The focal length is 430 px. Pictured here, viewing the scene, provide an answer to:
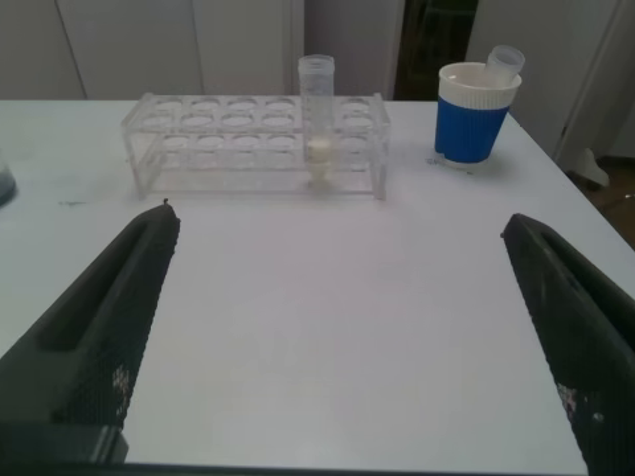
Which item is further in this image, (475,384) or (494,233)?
(494,233)

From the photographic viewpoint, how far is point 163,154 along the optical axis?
41.8 centimetres

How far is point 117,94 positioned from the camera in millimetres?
1382

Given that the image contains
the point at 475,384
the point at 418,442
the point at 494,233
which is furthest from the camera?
the point at 494,233

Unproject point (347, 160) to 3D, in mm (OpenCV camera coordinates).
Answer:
(28, -73, 408)

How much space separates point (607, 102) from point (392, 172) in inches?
60.98

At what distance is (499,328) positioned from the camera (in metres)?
0.297

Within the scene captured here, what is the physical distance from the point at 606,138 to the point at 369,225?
1806mm

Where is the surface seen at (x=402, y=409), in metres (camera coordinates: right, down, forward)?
(0.049, 0.099, 0.249)

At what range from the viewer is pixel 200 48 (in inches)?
50.62

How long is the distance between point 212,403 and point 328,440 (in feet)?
0.233

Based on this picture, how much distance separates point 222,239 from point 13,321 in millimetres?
161

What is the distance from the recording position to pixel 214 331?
11.39 inches

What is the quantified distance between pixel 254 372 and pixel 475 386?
0.135 m

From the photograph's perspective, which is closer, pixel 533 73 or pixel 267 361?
pixel 267 361

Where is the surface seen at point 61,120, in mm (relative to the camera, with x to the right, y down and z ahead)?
(-333, -152, 548)

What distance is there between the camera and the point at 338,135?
395mm

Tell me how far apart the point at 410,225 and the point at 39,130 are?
18.59 inches

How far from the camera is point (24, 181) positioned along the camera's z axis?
17.07 inches

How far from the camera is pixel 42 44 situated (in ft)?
4.125

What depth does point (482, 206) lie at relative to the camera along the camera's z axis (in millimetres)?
409

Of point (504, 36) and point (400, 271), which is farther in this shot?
point (504, 36)

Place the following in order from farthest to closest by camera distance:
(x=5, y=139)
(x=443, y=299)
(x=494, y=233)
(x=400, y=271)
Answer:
1. (x=5, y=139)
2. (x=494, y=233)
3. (x=400, y=271)
4. (x=443, y=299)
